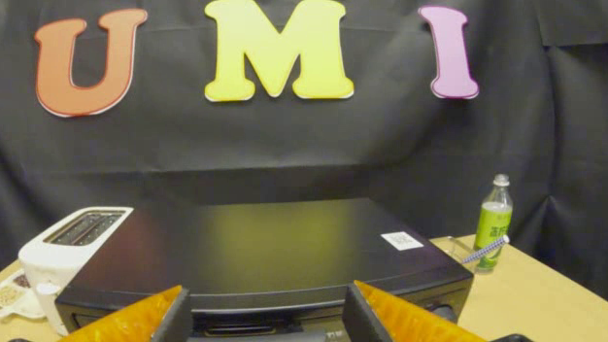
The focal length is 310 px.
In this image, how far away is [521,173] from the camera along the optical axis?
0.77 metres

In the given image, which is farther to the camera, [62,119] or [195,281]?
[62,119]

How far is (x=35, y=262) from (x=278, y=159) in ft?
1.69

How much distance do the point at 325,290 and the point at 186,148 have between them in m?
0.53

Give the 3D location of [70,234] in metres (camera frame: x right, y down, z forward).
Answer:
(-0.298, 0.097, 0.313)

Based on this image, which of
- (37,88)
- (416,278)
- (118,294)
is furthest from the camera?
(37,88)

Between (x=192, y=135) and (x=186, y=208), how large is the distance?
31.8 centimetres

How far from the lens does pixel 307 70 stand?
681mm

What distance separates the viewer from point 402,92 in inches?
27.52

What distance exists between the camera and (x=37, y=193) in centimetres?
54.3

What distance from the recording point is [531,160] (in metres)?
0.77

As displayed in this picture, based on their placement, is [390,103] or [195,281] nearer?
[195,281]

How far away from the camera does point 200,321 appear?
17.1 cm

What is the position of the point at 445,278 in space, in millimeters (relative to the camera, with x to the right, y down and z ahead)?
(111, 94, 210)

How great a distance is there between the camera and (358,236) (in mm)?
293

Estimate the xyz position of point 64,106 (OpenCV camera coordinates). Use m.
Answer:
(-0.554, -0.176, 0.557)

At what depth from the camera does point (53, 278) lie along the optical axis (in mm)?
237

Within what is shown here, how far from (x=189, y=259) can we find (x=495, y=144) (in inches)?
33.14

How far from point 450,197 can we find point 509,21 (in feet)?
2.29

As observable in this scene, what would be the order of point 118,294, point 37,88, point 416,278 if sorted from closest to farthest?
point 118,294 → point 416,278 → point 37,88

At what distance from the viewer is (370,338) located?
100mm

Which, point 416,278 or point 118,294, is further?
point 416,278

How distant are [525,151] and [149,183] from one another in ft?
3.37
